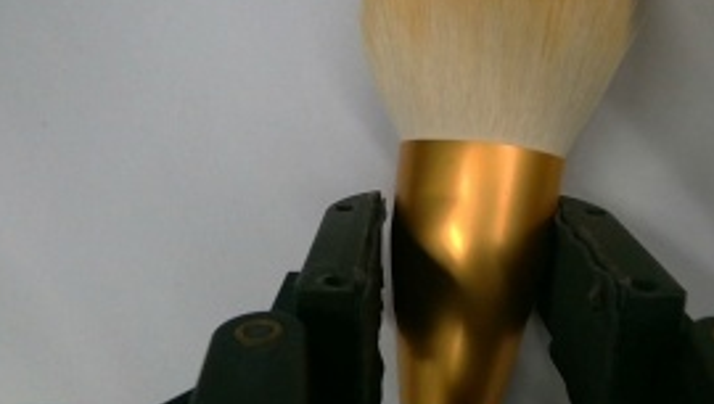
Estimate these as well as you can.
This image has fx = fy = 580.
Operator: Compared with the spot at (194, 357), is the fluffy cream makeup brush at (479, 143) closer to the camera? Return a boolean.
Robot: true
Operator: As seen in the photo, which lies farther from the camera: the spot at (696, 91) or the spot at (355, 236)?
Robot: the spot at (696, 91)
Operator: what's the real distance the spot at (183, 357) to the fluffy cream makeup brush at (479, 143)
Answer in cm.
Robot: around 8.4 cm
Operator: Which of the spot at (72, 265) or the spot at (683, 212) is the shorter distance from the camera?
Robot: the spot at (683, 212)
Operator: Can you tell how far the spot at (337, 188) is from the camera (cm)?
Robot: around 12.1 cm
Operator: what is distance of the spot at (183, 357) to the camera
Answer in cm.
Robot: around 12.5 cm
